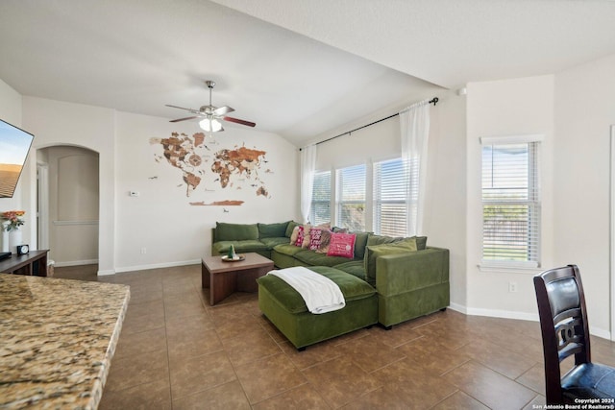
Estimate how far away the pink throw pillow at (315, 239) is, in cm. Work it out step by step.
Edges: (315, 228), (314, 250)
Actual size ≈ 38.1 cm
Size in pixels = √((315 − 314)² + (250 − 228)²) = 22 px
Focal length ≈ 260 px
Distance from the camera = focal length × actual size ÷ size in pixels = 260 × 38.1 ÷ 22 = 450.3 cm
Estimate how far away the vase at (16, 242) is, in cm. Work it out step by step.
Edges: (14, 229), (15, 254)
Actual size ≈ 31.8 cm
Size in pixels = √((15 − 14)² + (254 − 229)²) = 25 px
Distance from the camera = focal length × actual size ÷ size in pixels = 260 × 31.8 ÷ 25 = 330.7 cm
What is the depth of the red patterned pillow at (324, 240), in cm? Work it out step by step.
Edges: (326, 229), (322, 253)
Actual size ≈ 40.4 cm
Size in pixels = √((326 − 322)² + (253 − 229)²) = 24 px
Distance from the camera = focal length × actual size ÷ size in pixels = 260 × 40.4 ÷ 24 = 437.7 cm
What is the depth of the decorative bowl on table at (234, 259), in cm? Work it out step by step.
Edges: (221, 259), (245, 257)
Actual size ≈ 33.7 cm
Size in pixels = √((245 − 221)² + (259 − 257)²) = 24 px
Distance from the camera = focal length × actual size ÷ size in pixels = 260 × 33.7 ÷ 24 = 365.1 cm
